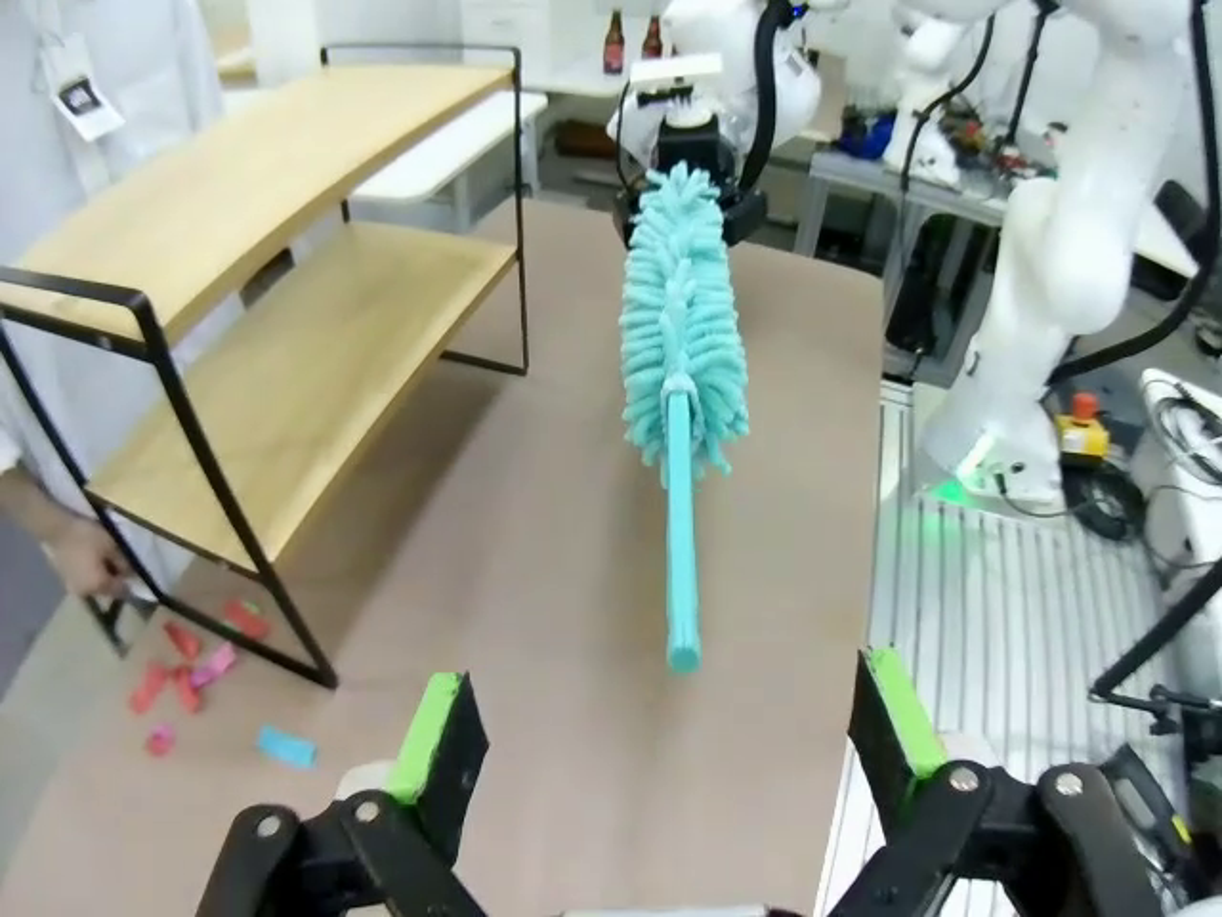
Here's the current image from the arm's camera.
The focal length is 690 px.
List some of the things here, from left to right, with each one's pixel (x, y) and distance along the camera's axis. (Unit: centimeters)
red block: [146, 694], 47.2 cm
red block: [161, 740], 44.7 cm
red block: [188, 694], 47.4 cm
red block: [189, 646], 50.8 cm
pink block: [224, 658], 50.6 cm
red block: [235, 612], 53.7 cm
wooden two-tier shelf: [243, 449], 44.8 cm
blue block: [300, 753], 45.9 cm
brown glass bottle: [613, 44], 185.3 cm
yellow emergency stop box: [1083, 438], 86.6 cm

